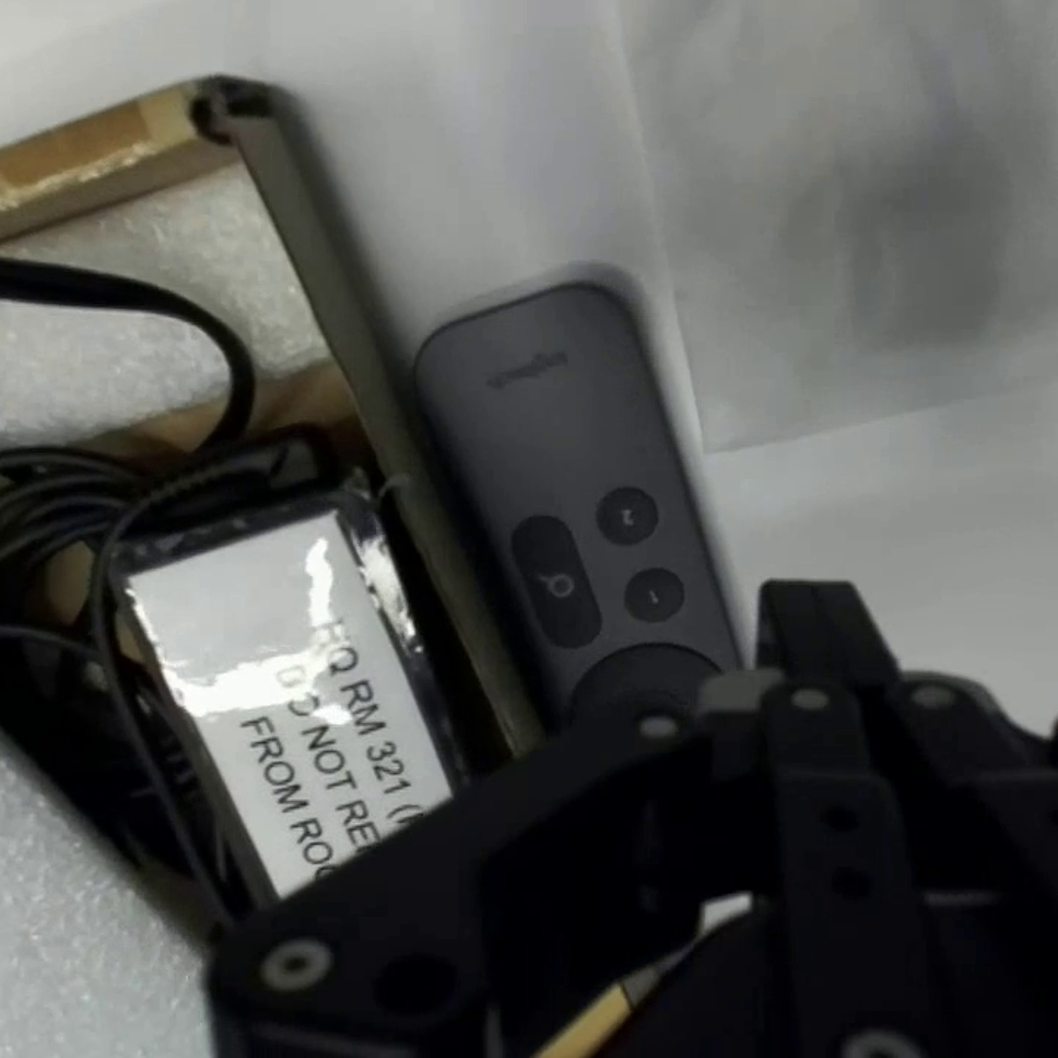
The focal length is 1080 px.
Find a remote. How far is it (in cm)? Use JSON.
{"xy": [585, 470], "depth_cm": 22.3}
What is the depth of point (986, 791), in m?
0.10
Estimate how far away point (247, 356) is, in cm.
19.9
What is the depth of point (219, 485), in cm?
18.7
